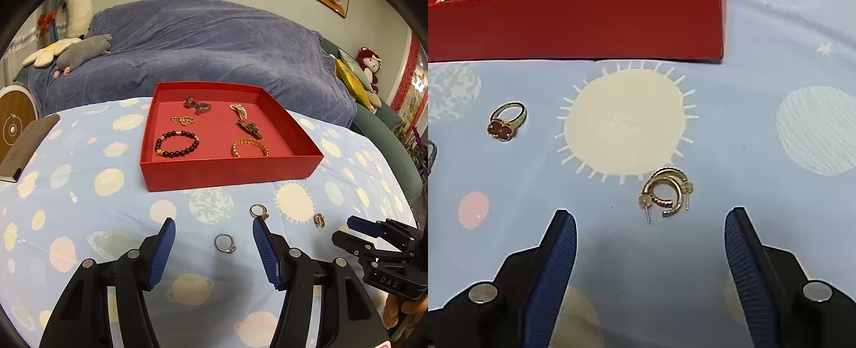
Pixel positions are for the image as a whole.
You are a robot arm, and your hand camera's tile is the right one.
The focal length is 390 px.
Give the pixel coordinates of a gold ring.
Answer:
[508, 122]

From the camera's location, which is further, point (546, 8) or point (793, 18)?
point (793, 18)

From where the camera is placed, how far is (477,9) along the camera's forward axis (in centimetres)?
18.5

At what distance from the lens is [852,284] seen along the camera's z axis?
13.5 centimetres

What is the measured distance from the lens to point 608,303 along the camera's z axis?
15.0cm

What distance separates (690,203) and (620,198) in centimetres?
3.0

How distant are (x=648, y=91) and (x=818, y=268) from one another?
0.116 metres

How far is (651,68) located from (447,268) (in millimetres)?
143

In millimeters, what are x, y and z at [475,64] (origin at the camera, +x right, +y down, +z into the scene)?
(-106, -66, 225)

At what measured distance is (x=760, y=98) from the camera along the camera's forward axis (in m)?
0.181

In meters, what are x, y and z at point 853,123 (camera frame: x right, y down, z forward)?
(0.100, -0.021, 0.166)

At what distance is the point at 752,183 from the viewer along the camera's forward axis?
0.532 feet

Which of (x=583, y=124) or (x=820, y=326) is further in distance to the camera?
(x=583, y=124)

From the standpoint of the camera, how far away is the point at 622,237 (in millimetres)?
162

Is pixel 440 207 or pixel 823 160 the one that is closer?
pixel 823 160

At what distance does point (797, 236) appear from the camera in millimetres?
149

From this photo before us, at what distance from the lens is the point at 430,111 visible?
0.703ft

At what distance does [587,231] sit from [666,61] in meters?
0.096
